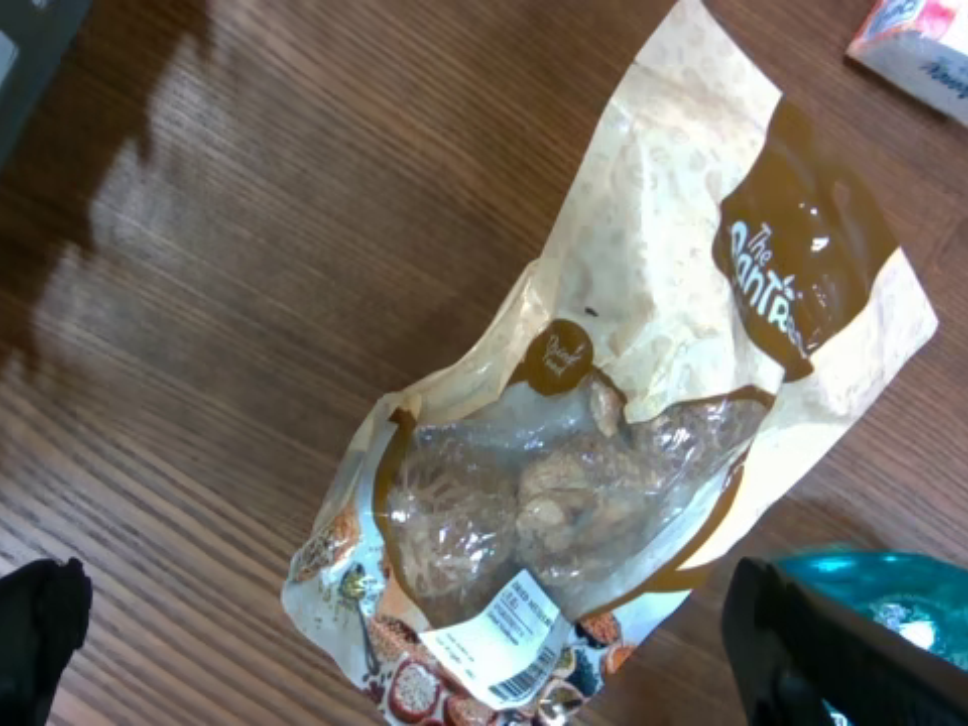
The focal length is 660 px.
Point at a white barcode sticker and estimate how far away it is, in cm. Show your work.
Position in the image: (501, 648)
Edges: (461, 678), (556, 606)
Size in the image = √((556 − 461)² + (678 − 606)²) = 119 px
Real size ≈ 3.6 cm
Distance from the camera = focal length × real size / size in the image = 660 × 3.6 / 119 = 20.0 cm
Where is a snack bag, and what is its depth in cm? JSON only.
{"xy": [714, 319], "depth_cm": 17.4}
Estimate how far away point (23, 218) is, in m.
0.20
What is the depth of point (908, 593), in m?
0.23
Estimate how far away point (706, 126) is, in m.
0.17
